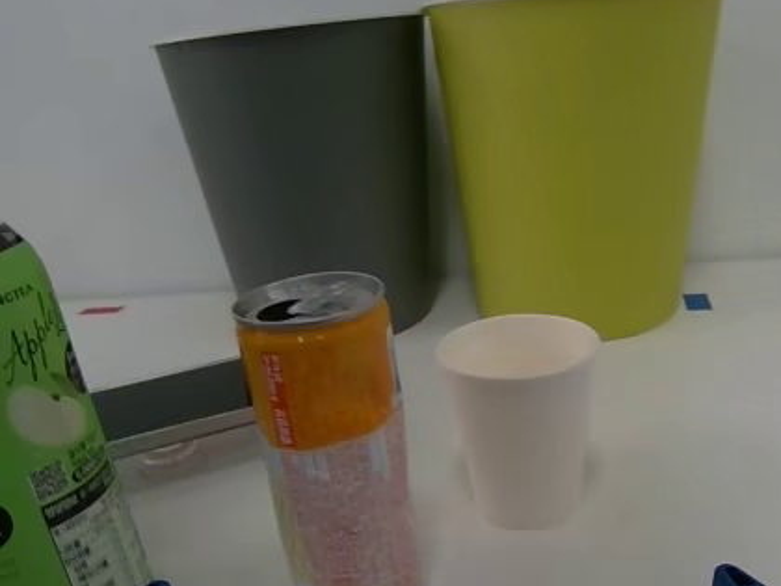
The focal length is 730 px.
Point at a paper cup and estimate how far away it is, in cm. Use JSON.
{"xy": [519, 415], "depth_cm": 29.9}
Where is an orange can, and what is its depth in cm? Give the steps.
Position in the image: (337, 452)
Opposite edges: (268, 468), (404, 443)
Size in the image = sqrt((404 - 268)^2 + (468 - 443)^2) = 138 px
Real size ≈ 4.9 cm
Distance from the camera = focal length * real size / size in the image = 730 * 4.9 / 138 = 25.9 cm
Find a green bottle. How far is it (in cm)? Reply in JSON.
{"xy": [58, 456], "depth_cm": 23.5}
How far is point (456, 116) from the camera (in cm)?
49.7
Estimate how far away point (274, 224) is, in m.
0.519
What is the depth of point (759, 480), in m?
0.354
